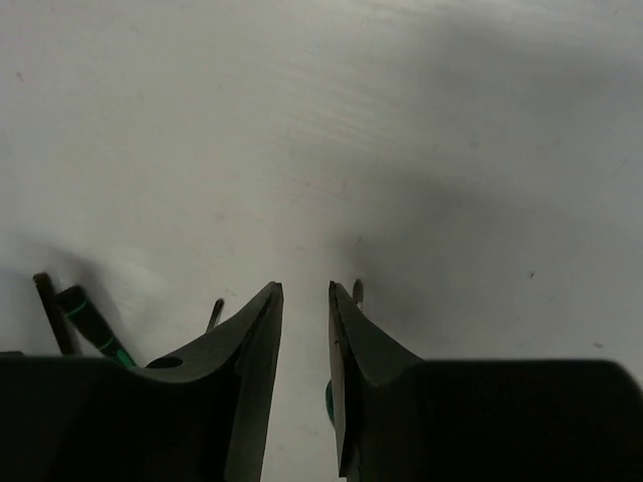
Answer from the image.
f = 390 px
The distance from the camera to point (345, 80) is 163 mm.
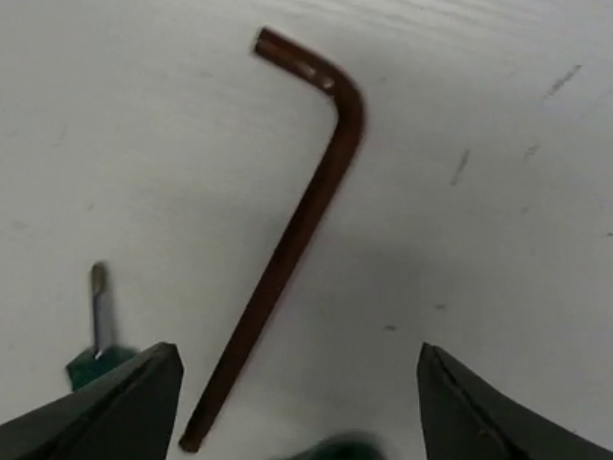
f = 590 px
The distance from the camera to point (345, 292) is 237 mm.
